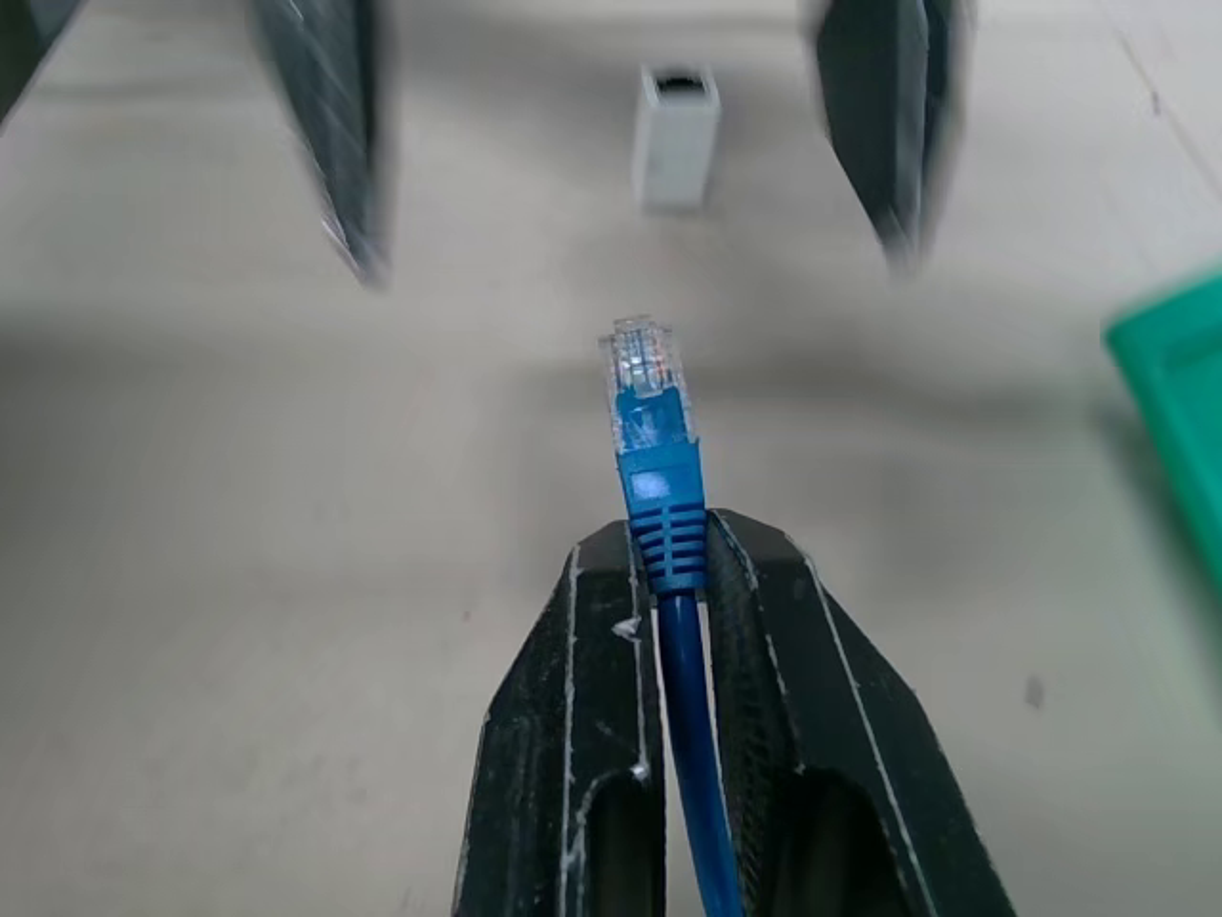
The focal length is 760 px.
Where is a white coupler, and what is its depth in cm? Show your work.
Location: (674, 138)
Endpoints: (670, 210), (682, 69)
Span in pixels = sqrt((682 - 670)^2 + (210 - 69)^2) = 142 px
Physical span: about 3.6 cm
Distance from the camera = focal length * physical span / span in pixels = 760 * 3.6 / 142 = 19.3 cm
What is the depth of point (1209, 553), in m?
0.156
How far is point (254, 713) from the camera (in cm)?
13.8
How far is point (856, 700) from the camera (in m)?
0.063
